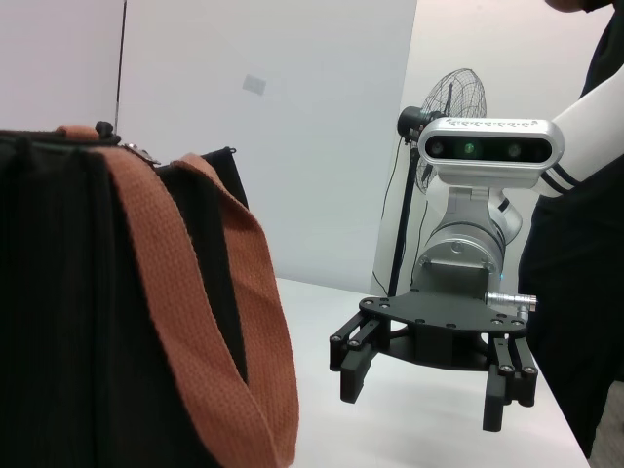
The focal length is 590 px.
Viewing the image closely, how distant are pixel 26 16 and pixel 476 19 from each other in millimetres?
1926

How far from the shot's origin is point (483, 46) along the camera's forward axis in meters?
2.241

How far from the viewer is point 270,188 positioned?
2.758 ft

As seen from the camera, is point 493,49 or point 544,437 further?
point 493,49

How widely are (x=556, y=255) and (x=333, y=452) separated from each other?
0.552 metres

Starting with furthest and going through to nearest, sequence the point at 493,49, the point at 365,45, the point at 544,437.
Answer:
the point at 493,49 → the point at 365,45 → the point at 544,437

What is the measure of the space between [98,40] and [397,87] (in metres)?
0.394

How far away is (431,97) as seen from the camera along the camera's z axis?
90.86 inches

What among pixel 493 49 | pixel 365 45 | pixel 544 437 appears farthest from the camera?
pixel 493 49

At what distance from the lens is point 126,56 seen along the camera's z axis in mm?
839

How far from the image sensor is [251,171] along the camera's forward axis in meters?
0.840

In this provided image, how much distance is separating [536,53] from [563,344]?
1671mm

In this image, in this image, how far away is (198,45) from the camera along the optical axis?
820 mm

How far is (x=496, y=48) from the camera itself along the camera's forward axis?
7.331 ft

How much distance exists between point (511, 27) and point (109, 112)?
71.69 inches

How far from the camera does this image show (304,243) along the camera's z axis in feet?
2.782

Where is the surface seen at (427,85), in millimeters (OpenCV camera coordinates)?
(471, -585, 2304)

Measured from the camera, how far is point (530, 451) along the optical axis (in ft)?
1.567

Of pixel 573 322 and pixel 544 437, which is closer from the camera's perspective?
pixel 544 437

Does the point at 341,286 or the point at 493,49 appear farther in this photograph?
the point at 493,49

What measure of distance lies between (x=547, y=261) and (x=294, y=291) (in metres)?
0.371

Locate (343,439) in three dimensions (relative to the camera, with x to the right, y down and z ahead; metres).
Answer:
(0.029, 0.155, 0.456)

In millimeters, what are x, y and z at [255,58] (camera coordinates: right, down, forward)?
(-67, -243, 811)
